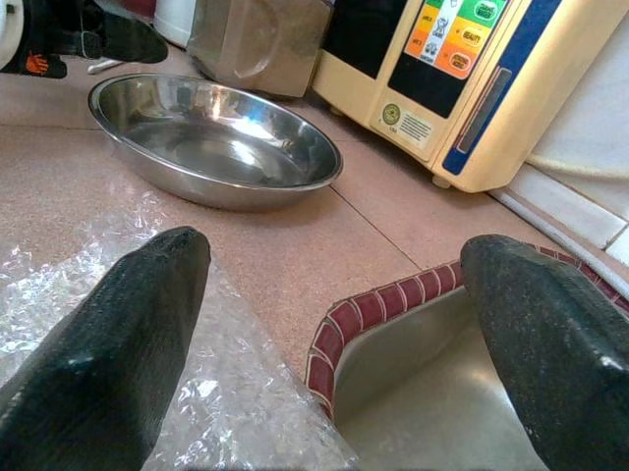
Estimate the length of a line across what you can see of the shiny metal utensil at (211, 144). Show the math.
Real size ≈ 14.2 cm
Endpoints: (91, 108), (332, 180)
Apparent size = √((332 - 91)² + (180 - 108)²) = 252 px
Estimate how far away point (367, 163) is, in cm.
37.2
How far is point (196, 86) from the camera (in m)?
0.317
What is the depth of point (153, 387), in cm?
6.6
